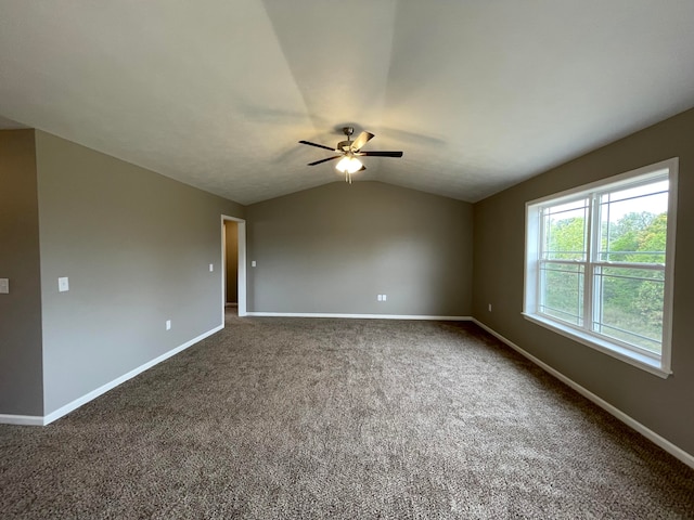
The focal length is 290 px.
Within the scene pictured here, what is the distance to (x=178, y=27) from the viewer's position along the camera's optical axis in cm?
159

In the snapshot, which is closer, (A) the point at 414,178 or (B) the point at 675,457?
(B) the point at 675,457

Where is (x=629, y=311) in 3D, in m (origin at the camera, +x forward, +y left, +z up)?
(2.50, -2.39, -0.44)

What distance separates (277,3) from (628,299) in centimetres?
337

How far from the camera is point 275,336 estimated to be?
4727 mm

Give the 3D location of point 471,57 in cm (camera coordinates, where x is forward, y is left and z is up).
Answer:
(182, -77, 125)

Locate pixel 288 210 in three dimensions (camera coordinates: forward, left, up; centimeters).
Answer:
(605, 119, 101)

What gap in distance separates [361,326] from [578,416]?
10.9ft

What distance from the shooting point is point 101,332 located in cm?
284

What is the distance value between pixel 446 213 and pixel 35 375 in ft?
19.6

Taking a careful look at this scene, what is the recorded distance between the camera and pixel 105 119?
2.31 m

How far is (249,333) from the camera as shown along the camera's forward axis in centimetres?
490

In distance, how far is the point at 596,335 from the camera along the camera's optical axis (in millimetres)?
2814

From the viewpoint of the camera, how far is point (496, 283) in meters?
4.84

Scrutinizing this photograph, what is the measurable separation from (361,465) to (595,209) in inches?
121

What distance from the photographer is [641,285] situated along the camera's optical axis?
2.37m

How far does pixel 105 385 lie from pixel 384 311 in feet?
14.5

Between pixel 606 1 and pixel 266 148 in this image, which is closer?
pixel 606 1

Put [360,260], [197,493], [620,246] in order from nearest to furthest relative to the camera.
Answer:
[197,493]
[620,246]
[360,260]

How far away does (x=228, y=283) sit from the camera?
730 cm

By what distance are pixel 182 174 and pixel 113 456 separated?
309 cm

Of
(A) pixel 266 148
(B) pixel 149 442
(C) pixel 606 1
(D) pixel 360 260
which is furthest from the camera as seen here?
(D) pixel 360 260

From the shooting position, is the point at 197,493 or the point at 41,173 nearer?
the point at 197,493
